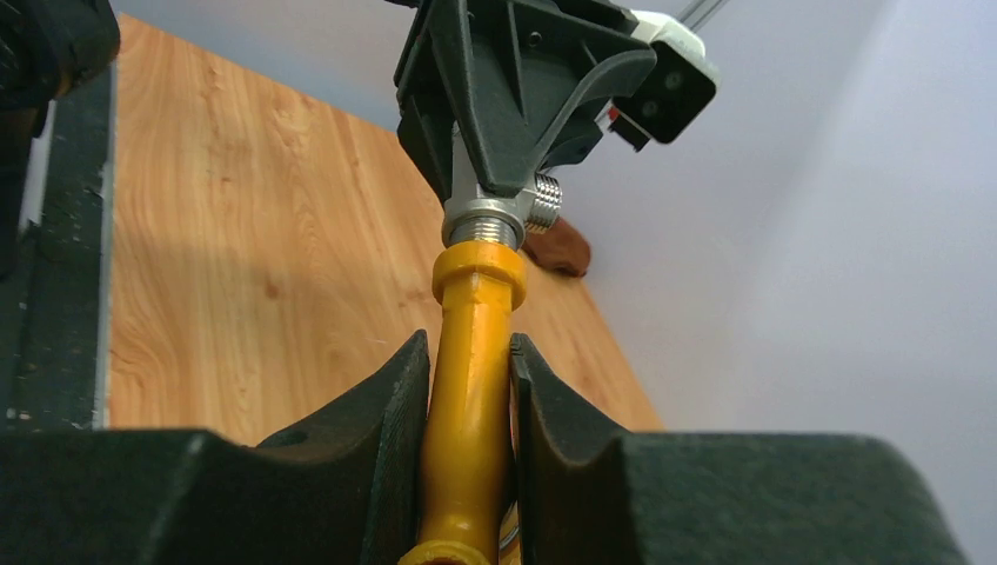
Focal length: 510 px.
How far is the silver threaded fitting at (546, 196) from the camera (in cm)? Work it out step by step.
Real size ≈ 1.9 cm
Endpoints: (538, 232), (551, 177)
Apparent size = √((551 - 538)² + (232 - 177)²) = 57 px
Distance from the camera = focal length × real size / apparent size = 510 × 1.9 / 57 = 17.0 cm
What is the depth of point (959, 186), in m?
0.591
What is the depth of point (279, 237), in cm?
47.9
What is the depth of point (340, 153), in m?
0.642
